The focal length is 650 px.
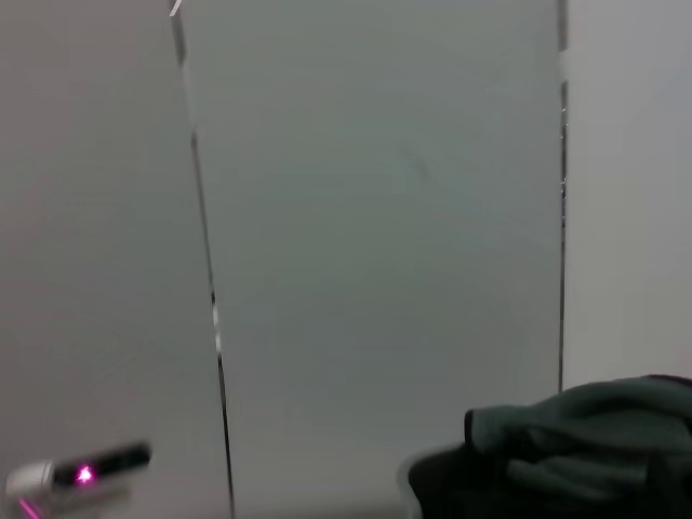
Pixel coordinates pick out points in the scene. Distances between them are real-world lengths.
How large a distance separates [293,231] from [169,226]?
125 millimetres

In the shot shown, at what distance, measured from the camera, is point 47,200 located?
631 millimetres

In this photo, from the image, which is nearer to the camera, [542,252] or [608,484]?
[608,484]

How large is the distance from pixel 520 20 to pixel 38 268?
0.540m

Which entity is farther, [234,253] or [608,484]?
[234,253]

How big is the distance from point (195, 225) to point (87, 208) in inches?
4.02

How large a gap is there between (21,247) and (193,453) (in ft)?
0.916

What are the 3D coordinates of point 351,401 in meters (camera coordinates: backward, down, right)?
(-0.739, 0.158, -0.001)

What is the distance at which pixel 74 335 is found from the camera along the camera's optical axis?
66.7 centimetres

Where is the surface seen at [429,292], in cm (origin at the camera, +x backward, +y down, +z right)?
(-72.5, 3.4, 8.5)

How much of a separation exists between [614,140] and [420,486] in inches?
15.17

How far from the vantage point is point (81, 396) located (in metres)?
0.681

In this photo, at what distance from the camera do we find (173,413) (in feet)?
2.313

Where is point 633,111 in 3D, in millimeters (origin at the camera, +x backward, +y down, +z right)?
(-619, -140, 262)

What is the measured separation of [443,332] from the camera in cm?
73.9

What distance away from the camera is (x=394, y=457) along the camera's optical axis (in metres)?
0.763

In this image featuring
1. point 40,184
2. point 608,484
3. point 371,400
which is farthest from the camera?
point 371,400

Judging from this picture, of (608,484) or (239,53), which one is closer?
(608,484)

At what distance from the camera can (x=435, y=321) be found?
73.4 cm

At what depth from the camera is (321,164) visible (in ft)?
2.210

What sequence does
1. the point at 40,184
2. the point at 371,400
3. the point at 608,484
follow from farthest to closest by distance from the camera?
1. the point at 371,400
2. the point at 40,184
3. the point at 608,484

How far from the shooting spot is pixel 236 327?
27.40 inches

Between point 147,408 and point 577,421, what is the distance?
0.447 metres
